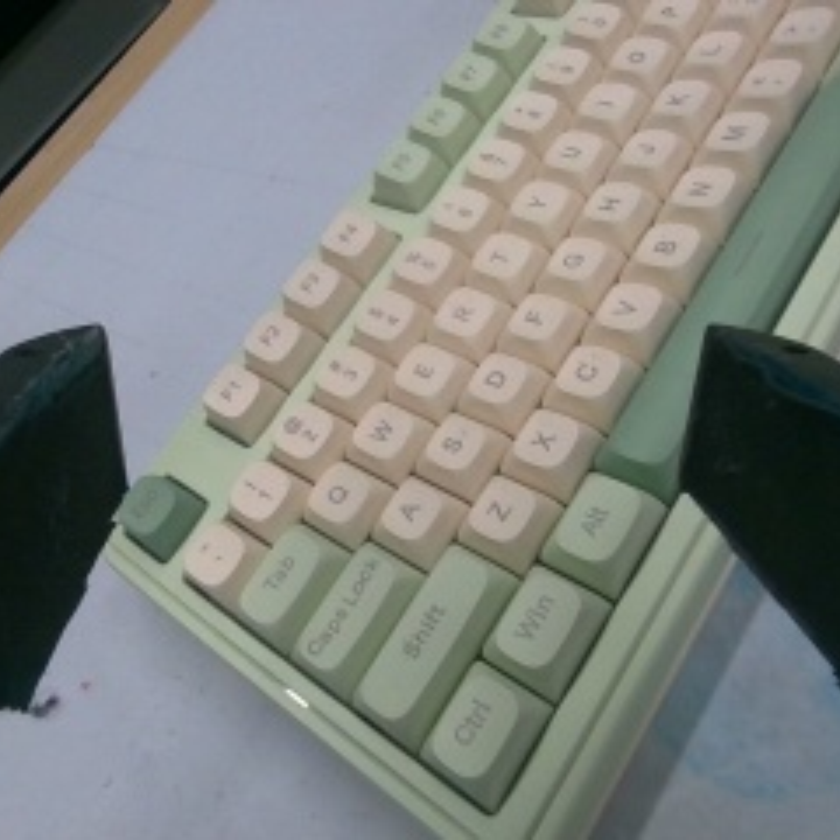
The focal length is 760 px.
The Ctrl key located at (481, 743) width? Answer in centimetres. 1.7
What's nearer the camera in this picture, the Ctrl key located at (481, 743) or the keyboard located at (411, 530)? Ctrl key
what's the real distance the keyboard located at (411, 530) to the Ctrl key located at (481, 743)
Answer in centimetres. 4.7
